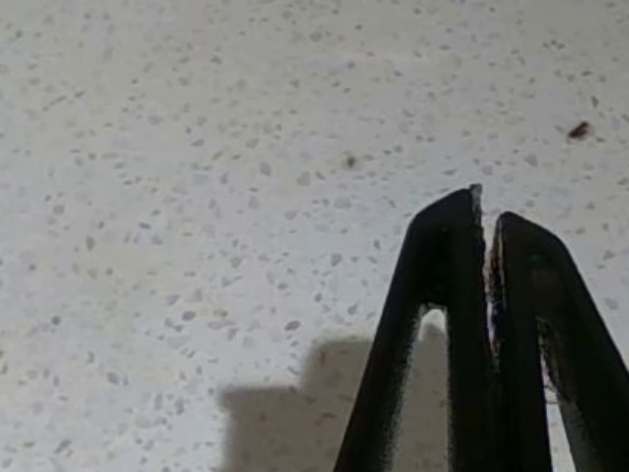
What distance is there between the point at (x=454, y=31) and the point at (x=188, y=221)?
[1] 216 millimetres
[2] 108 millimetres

2

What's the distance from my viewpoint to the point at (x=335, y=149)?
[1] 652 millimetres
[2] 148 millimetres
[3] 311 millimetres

3

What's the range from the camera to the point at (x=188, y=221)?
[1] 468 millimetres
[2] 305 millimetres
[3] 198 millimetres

2

